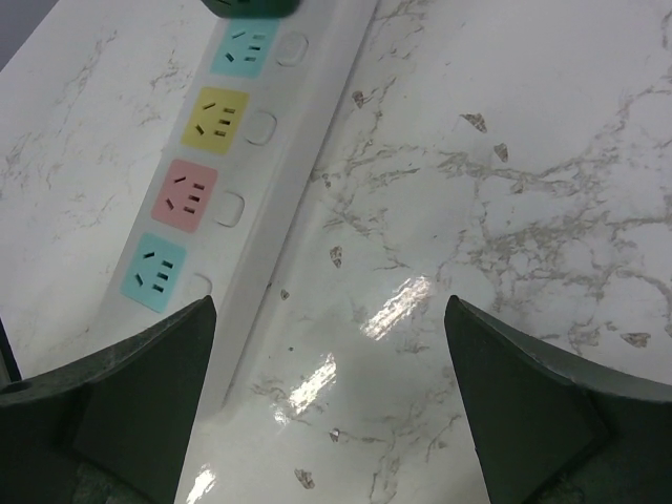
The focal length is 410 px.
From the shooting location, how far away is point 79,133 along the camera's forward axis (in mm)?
299

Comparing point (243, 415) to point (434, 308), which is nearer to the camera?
point (434, 308)

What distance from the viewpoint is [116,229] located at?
10.43 inches

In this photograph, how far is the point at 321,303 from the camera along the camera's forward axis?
7.94 inches

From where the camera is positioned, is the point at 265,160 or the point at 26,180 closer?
the point at 265,160

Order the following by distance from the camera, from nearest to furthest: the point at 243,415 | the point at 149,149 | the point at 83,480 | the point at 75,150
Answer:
the point at 83,480 < the point at 243,415 < the point at 149,149 < the point at 75,150

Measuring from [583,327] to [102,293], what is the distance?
26.3 cm

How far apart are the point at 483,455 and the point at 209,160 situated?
0.570 ft

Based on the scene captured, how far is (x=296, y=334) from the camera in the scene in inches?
8.00

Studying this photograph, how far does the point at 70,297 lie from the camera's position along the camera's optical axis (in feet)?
0.880

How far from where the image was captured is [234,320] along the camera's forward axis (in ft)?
0.649

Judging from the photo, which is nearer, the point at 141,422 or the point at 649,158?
the point at 141,422

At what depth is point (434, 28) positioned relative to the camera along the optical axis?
0.209m

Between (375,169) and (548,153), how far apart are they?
0.255 feet

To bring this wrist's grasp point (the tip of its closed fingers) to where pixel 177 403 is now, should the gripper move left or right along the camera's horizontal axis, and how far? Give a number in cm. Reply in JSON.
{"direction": "left", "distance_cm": 4.2}

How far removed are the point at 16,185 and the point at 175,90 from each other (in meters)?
0.159

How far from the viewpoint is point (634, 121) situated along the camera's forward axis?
0.547 feet

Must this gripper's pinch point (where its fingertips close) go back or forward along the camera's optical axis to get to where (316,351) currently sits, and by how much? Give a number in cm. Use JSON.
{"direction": "forward", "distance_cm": 4.9}

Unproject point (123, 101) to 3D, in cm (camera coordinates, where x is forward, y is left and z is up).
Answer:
(28.8, 14.9, 10.7)

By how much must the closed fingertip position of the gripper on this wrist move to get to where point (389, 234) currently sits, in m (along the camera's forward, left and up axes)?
(0.047, -0.028, 0.030)

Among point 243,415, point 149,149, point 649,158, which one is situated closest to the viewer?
point 649,158

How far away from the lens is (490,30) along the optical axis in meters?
0.198

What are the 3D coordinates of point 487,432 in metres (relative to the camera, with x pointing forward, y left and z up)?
(0.110, -0.042, -0.048)

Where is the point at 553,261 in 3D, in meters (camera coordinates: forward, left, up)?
(0.167, -0.090, -0.004)

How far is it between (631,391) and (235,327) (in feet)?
0.541

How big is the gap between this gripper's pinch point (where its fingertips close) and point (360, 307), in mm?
47

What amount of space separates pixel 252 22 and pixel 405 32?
8.1cm
